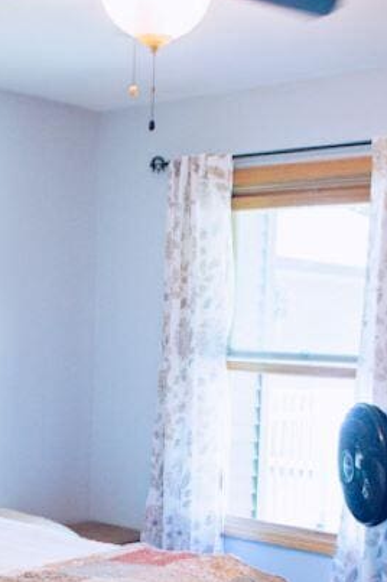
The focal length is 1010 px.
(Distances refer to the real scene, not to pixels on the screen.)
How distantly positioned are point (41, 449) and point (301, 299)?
1454mm

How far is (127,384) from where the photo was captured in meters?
4.96

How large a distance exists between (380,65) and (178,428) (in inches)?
67.6

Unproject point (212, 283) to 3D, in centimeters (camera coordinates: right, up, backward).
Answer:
(8, 3, -453)

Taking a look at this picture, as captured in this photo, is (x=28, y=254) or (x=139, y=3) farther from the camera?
(x=28, y=254)

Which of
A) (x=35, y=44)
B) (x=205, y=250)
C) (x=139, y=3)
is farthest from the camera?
(x=205, y=250)

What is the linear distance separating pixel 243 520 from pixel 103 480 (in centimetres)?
89

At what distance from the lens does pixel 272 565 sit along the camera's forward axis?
14.2 ft

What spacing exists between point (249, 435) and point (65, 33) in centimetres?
192

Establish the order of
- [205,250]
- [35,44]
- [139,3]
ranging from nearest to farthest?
[139,3] → [35,44] → [205,250]

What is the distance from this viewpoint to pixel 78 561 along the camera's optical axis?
2.93 metres

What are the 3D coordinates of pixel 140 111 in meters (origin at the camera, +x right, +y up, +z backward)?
(-0.25, 0.83, -4.99)

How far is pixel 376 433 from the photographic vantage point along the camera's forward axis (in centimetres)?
354

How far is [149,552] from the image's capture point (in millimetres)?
3023

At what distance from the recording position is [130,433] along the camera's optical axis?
194 inches

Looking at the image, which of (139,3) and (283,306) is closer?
(139,3)

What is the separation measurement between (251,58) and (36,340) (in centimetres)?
169

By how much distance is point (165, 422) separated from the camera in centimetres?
457

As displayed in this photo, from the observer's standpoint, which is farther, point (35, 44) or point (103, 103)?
point (103, 103)

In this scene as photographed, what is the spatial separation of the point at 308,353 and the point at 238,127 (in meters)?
1.03

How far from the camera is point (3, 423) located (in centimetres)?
467

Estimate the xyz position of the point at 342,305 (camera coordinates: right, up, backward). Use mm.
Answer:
(630, -67, -4341)

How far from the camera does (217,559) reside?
290 centimetres
